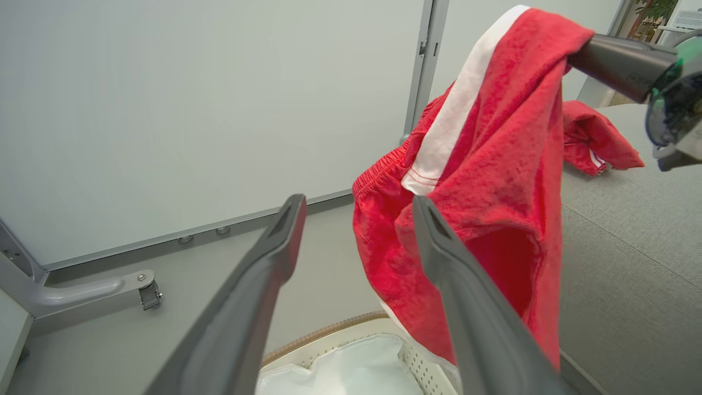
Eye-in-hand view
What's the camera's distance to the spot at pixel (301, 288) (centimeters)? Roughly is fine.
The spot at pixel (301, 288) sits about 64 cm away.
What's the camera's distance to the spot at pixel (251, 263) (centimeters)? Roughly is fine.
The spot at pixel (251, 263) sits about 7 cm away.
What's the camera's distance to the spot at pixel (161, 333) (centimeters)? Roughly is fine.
The spot at pixel (161, 333) sits about 52 cm away.
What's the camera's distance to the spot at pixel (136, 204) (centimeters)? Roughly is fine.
The spot at pixel (136, 204) sits about 57 cm away.
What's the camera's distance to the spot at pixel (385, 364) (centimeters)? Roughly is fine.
The spot at pixel (385, 364) sits about 46 cm away.
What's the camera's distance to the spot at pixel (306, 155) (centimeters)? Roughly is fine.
The spot at pixel (306, 155) sits about 71 cm away.
